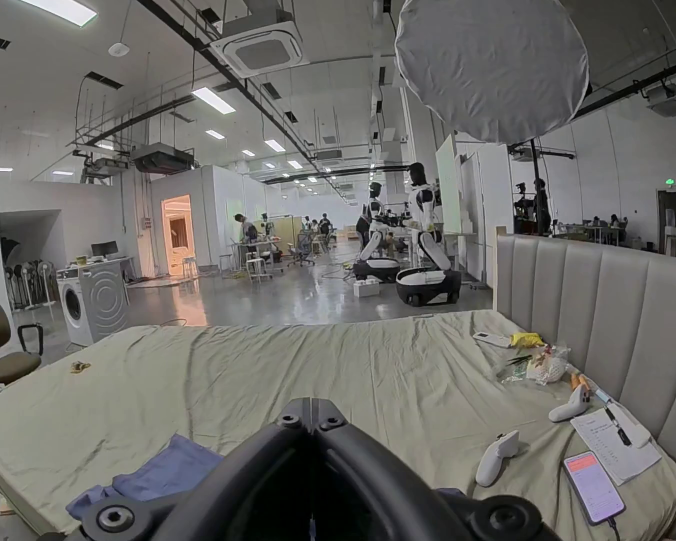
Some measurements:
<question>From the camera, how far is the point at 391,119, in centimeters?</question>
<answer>700.5 cm or so.</answer>
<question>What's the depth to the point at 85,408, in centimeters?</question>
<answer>Its depth is about 52.9 cm.</answer>
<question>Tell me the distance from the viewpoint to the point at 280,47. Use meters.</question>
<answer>It's 2.782 m away.</answer>
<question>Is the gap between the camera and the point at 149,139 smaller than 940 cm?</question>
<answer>Yes.</answer>
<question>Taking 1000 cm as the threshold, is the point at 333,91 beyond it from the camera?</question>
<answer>No.</answer>
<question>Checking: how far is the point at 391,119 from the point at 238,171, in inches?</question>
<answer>Around 181.6 in, point to point.</answer>
